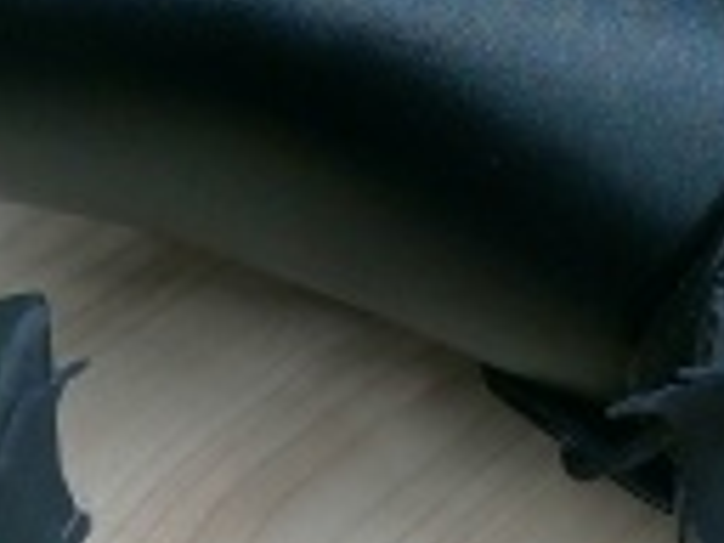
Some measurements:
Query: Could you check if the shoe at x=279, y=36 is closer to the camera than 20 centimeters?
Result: Yep.
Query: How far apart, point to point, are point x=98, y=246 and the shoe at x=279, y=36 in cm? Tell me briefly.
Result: Somewhere around 10.7 centimeters.
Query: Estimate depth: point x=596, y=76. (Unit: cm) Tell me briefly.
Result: I'd estimate 12.6 centimeters.
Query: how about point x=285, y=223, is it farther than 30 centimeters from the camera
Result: Nope.
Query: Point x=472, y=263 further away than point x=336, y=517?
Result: Nope.
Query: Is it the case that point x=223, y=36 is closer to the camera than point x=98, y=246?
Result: Yep.
